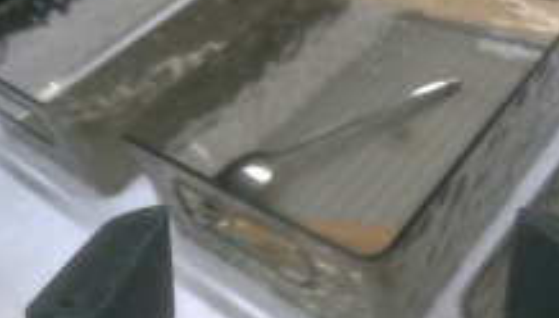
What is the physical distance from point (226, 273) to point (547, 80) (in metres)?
0.18

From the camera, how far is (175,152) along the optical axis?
12.05 inches

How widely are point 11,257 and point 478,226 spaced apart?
26.7cm

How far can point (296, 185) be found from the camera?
326mm

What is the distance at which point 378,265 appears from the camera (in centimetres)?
19.1

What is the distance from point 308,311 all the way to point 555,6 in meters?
0.26

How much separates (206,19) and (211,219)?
0.15 m

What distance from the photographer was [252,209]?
21.9cm

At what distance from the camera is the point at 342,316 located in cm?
23.6

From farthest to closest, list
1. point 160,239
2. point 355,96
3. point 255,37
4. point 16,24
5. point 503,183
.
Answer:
point 16,24
point 355,96
point 255,37
point 503,183
point 160,239

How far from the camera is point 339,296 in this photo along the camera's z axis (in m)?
0.22

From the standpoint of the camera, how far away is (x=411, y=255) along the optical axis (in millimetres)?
206

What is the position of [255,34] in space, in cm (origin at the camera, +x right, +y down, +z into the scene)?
(-1.4, -7.0, 32.4)

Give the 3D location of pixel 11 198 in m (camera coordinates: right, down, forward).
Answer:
(-0.179, 0.027, 0.373)

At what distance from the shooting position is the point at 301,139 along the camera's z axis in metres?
0.35

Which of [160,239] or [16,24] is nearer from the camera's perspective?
[160,239]

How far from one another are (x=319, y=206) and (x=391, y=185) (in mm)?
42

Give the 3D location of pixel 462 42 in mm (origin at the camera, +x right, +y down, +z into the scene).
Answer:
(128, -81, 395)

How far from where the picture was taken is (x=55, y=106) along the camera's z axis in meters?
0.31

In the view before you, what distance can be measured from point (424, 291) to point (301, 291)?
5.4 cm

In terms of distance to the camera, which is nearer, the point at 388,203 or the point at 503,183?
the point at 503,183

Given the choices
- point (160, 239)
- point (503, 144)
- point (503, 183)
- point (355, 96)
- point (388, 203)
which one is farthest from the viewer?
point (355, 96)

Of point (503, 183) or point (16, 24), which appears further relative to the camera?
point (16, 24)
